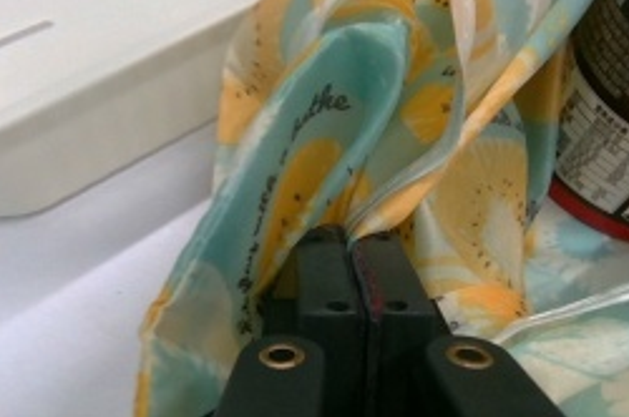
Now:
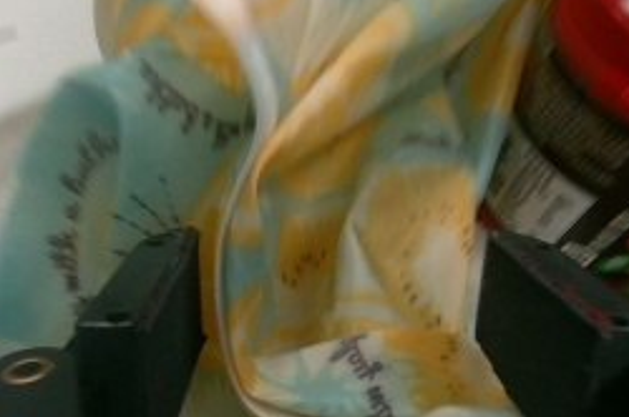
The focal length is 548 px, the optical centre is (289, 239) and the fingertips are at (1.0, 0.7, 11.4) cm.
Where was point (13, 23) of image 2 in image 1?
[45, 16]
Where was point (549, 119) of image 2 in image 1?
[622, 71]
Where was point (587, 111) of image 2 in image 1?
out of view
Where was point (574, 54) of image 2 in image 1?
out of view
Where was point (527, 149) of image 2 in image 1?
[596, 105]
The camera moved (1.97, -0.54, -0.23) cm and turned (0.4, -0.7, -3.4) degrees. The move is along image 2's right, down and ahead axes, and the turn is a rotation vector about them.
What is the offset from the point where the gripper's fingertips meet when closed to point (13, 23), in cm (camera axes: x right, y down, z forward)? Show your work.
Match in image 1: (45, 16)
Lens distortion: small
Corrected for the turn = (45, 16) rotated by (-0.4, 0.7, 3.4) degrees = (67, 8)
Shift in x = 67 − 13 = 54 px
Pixels from centre = 67 − 289 = -222 px
Depth = (focal length × move right − pixels from centre × move ahead) / shift = (548 × 1.97 − (-222) × (-0.23)) / 54 = (1079.56 − 51.06) / 54 = 1028.5 / 54 = 19.0 cm
Right of the camera = (x − centre x) × depth / focal length = (13 − 289) × 19.0 / 548 = -9.6 cm
Down from the camera = (y − centre y) × depth / focal length = (23 − 239) × 19.0 / 548 = -7.5 cm
From the fingertips = (right, down, depth) − fingertips = (-9.6, -7.5, 19.0) − (1.0, 0.7, 11.4) = (-10.6, -8.2, 7.6) cm
Is that point where the fingertips would close? no
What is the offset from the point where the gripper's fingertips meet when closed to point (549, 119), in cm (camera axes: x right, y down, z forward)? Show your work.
Match in image 1: (622, 71)
Lens distortion: small
Corrected for the turn = (622, 71) rotated by (-0.4, 0.7, 3.4) degrees = (640, 94)
Shift in x = 640 − 549 = 91 px
Pixels from centre = 640 − 289 = 351 px
Depth = (focal length × move right − pixels from centre × move ahead) / shift = (548 × 1.97 − 351 × (-0.23)) / 91 = (1079.56 − (-80.73)) / 91 = 1160.29 / 91 = 12.8 cm
Right of the camera = (x − centre x) × depth / focal length = (549 − 289) × 12.8 / 548 = 6.1 cm
Down from the camera = (y − centre y) × depth / focal length = (119 − 239) × 12.8 / 548 = -2.8 cm
From the fingertips = (right, down, depth) − fingertips = (6.1, -2.8, 12.8) − (1.0, 0.7, 11.4) = (5.1, -3.5, 1.4) cm
Is that point where the fingertips would close? no
